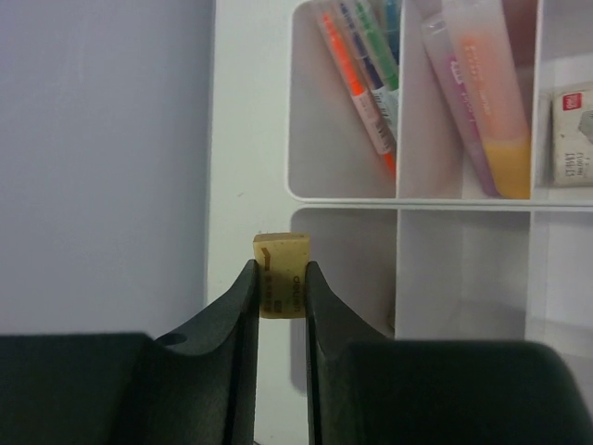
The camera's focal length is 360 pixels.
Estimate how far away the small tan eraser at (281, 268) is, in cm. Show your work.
Actual size ≈ 3.2 cm
Opposite edges: (281, 234), (281, 318)
Size in the image = 318 - 234 = 84 px
Depth = focal length × actual size / size in the image = 360 × 3.2 / 84 = 13.7 cm
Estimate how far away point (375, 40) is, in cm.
16.9
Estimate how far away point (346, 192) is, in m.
0.207
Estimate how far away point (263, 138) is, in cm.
36.6
